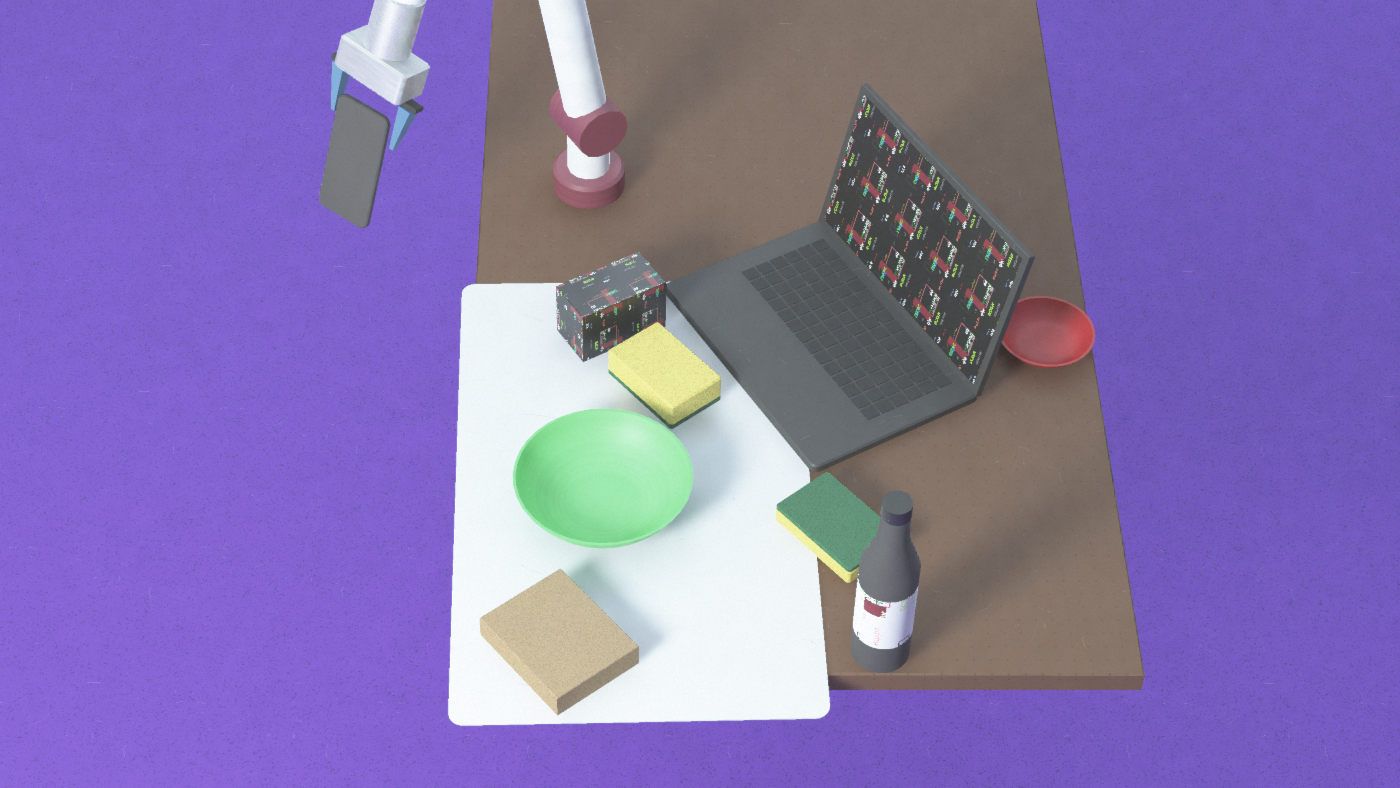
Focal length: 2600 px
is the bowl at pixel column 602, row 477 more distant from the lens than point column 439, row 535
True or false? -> false
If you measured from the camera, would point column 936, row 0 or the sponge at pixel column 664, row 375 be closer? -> The closer one is the sponge at pixel column 664, row 375.
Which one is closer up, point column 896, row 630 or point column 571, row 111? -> Closer: point column 896, row 630
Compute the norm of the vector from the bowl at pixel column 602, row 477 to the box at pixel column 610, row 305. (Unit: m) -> Roughly 0.20m.
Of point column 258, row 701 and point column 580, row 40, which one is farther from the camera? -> Point column 258, row 701.
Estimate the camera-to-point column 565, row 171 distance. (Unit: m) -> Its depth is about 3.06m.
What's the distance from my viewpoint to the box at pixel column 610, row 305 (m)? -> Roughly 2.86m from the viewpoint.
